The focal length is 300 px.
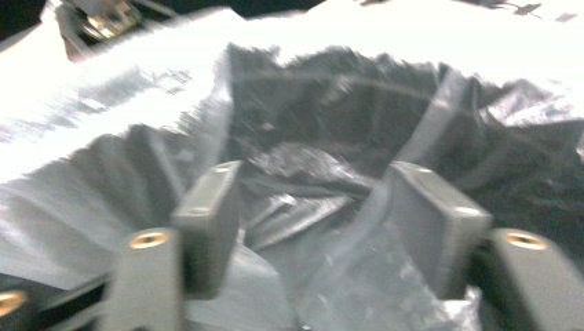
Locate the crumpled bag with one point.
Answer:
(296, 159)

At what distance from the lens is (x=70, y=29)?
0.223 metres

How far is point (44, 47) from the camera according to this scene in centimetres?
23.0

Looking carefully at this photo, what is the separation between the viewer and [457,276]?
0.067m
